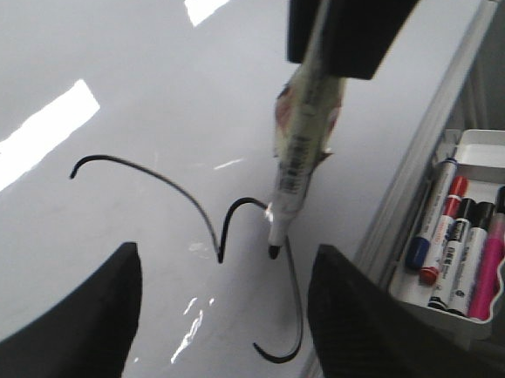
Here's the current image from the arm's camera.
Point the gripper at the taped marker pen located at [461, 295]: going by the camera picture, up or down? Down in the wrist-cam view.
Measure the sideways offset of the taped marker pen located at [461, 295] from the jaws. 216 millimeters to the right, roughly.
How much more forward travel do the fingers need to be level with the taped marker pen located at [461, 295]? I'd say 222 millimeters.
